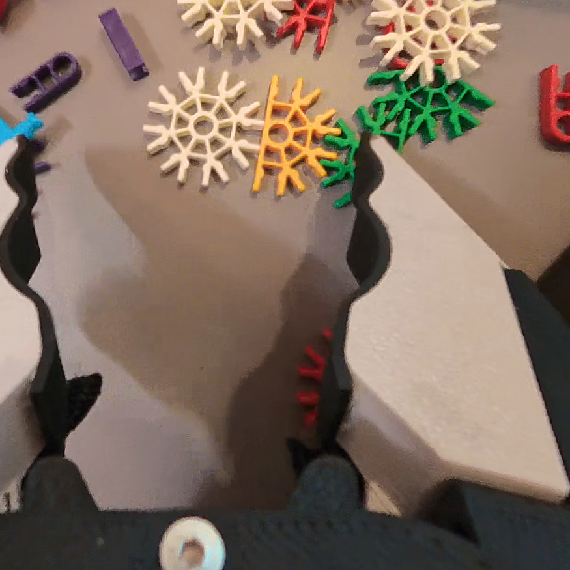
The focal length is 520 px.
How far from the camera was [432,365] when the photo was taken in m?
0.079

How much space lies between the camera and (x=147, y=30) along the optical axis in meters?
0.157

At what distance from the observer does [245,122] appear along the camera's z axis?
0.157 meters

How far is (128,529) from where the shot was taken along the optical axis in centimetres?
5.4

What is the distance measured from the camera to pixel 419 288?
90 mm
